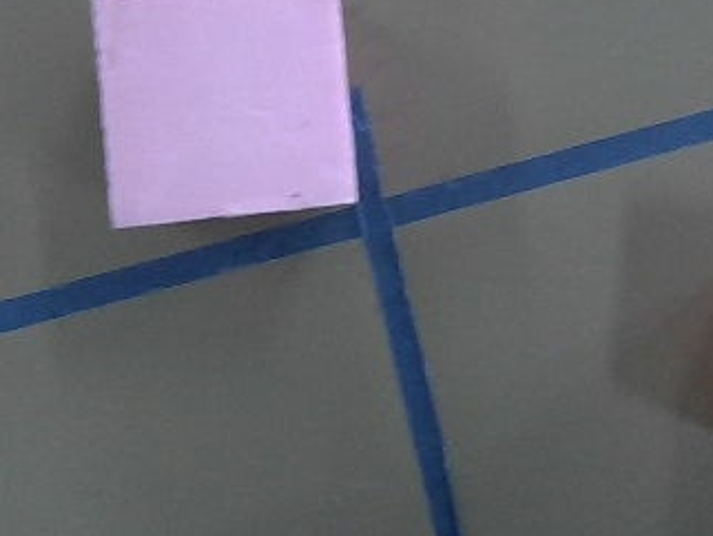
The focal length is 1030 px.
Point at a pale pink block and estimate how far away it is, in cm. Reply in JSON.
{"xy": [226, 102], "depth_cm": 26.2}
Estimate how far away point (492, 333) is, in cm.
32.6
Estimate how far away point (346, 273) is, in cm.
32.2
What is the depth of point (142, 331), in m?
0.317
